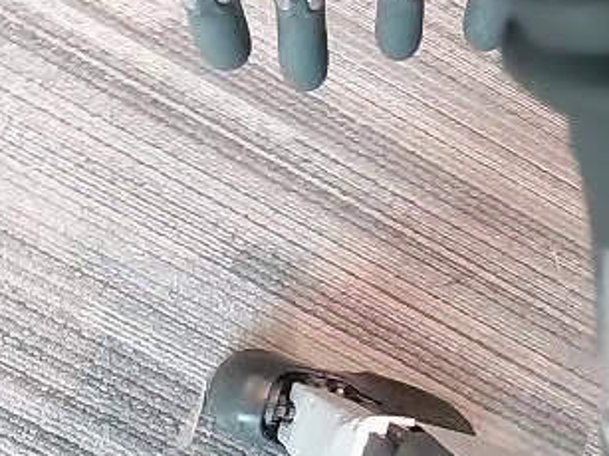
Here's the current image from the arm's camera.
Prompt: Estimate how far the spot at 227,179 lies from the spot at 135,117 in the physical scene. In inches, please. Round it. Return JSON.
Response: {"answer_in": 4}

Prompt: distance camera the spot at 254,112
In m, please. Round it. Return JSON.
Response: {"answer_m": 0.49}

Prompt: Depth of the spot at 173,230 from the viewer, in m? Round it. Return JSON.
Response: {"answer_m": 0.47}

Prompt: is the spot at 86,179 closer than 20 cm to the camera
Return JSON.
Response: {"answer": false}

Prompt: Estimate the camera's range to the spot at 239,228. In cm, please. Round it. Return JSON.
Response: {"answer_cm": 47}

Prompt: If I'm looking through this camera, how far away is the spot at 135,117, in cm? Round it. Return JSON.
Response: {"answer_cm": 48}

